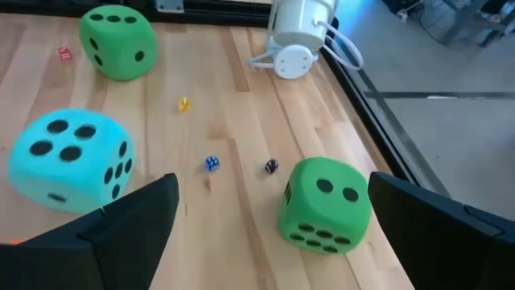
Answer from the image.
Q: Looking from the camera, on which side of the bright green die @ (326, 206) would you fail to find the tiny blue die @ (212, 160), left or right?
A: right
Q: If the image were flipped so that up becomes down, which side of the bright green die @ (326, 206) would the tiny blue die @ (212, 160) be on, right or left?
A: left
